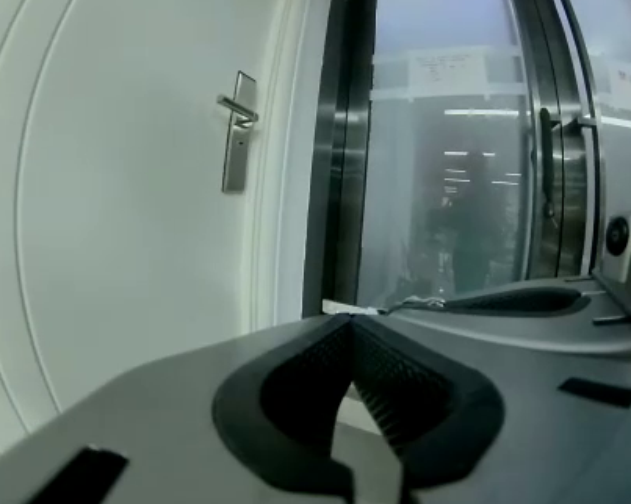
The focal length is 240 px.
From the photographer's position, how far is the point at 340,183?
91.2 cm

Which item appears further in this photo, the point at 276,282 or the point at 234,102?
the point at 276,282

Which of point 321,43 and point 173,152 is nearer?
point 173,152

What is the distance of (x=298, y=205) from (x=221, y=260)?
320 mm

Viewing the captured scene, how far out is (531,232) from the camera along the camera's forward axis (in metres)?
0.594

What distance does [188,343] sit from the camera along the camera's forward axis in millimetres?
538

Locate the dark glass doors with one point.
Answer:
(508, 126)

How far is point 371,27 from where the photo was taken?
72.1cm

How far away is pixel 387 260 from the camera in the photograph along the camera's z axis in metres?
0.885

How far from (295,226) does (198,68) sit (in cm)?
53.9

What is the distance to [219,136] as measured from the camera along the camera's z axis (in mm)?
510

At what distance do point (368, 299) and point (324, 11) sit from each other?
1.215 meters

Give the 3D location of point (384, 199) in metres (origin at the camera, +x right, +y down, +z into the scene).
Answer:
(0.259, -0.194, 0.849)

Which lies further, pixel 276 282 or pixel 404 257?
pixel 404 257

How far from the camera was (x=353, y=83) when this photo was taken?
81.5cm

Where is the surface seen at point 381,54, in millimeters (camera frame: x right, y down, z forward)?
(256, -814, 733)

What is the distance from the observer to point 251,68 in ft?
1.687

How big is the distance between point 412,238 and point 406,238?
23mm
